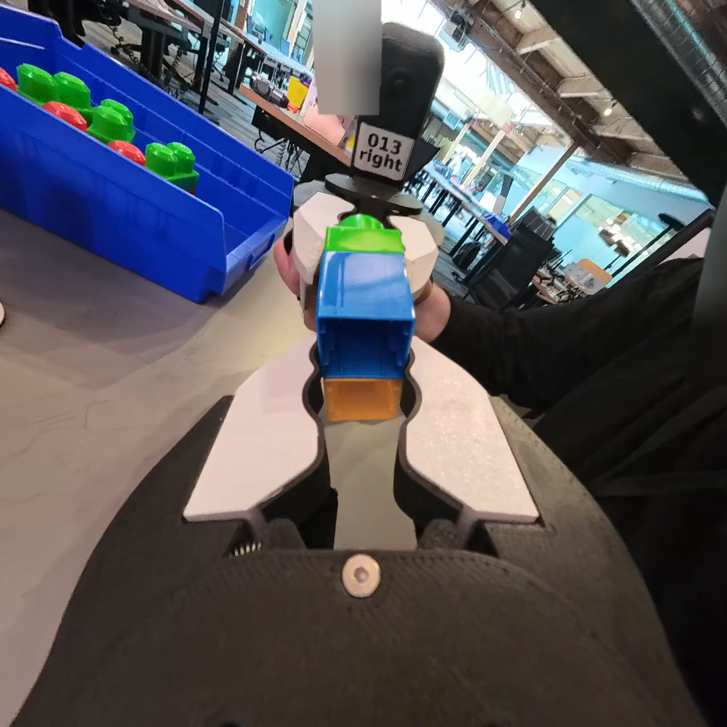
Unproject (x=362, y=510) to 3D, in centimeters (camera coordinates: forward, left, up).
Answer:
(24.0, 0.1, -11.6)

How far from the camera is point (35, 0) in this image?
1791 mm

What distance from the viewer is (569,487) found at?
67 millimetres

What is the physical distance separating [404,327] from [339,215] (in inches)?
4.03

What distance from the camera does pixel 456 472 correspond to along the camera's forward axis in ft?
0.228

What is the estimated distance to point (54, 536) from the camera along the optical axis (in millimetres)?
147

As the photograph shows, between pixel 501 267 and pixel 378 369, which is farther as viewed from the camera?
pixel 501 267

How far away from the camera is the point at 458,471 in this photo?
70 millimetres

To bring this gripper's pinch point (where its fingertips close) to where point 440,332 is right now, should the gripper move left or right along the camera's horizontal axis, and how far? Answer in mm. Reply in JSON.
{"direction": "right", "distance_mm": 95}

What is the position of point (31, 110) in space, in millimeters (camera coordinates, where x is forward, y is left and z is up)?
(200, 218, 166)

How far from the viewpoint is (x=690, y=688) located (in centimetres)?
19.2

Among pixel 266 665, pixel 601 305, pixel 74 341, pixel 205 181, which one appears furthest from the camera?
pixel 205 181

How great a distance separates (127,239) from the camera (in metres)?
0.259

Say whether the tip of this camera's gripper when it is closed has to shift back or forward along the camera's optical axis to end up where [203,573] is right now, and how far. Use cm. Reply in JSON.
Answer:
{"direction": "back", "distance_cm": 9.4}

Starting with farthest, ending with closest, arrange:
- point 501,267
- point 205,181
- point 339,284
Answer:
point 501,267
point 205,181
point 339,284

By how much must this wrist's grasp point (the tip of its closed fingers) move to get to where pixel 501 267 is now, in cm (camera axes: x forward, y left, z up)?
(241.5, -115.8, 79.2)

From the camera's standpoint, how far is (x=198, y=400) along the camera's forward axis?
0.759ft

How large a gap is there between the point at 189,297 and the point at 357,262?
247 millimetres

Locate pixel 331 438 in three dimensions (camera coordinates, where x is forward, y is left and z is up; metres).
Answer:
(0.273, 0.029, -0.067)

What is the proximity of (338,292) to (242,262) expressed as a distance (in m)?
0.248

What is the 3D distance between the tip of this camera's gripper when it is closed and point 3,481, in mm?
190

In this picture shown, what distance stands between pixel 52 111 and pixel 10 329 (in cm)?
19.4

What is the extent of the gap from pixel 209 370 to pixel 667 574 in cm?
37.7

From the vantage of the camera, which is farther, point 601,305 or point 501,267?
point 501,267

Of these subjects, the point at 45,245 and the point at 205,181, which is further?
the point at 205,181

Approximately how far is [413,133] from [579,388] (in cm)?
31.8

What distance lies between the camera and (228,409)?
0.087 metres
